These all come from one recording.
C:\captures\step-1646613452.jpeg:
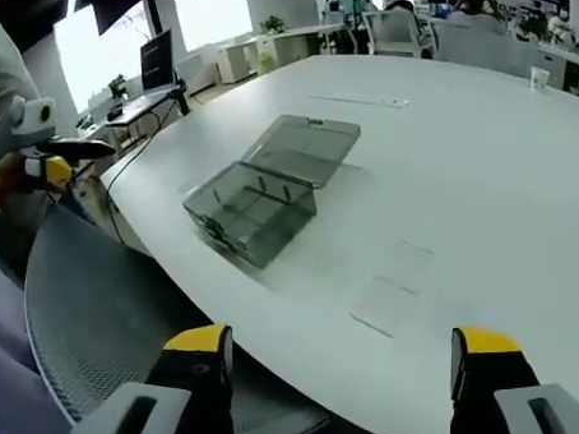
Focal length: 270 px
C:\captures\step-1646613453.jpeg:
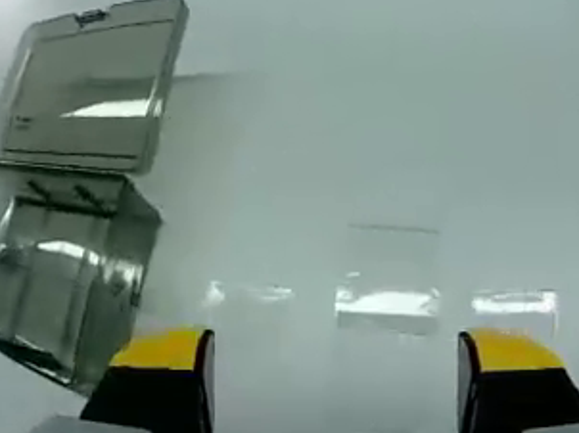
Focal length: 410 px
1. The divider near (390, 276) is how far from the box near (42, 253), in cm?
23.3
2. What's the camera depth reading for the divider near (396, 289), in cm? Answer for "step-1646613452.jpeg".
24.9
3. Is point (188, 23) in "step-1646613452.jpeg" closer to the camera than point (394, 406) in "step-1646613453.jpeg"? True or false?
false
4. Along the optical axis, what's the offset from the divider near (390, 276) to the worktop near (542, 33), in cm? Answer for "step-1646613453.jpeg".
4.4
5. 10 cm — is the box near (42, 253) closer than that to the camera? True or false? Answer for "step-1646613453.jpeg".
false
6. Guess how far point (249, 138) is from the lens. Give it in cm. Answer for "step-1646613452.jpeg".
60.2
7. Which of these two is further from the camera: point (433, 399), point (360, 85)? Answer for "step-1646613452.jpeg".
point (360, 85)
